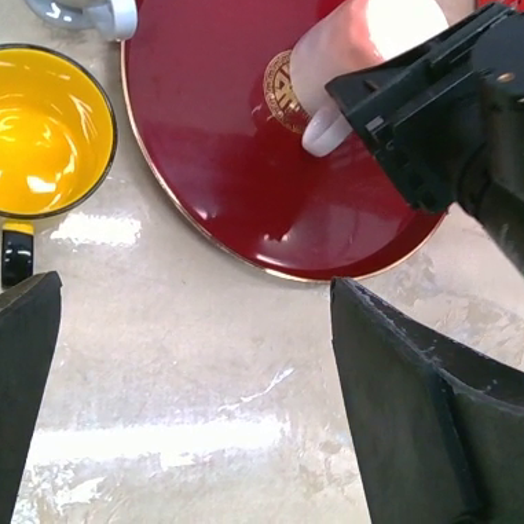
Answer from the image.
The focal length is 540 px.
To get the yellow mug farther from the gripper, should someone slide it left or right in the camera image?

left

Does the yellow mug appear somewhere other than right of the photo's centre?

yes

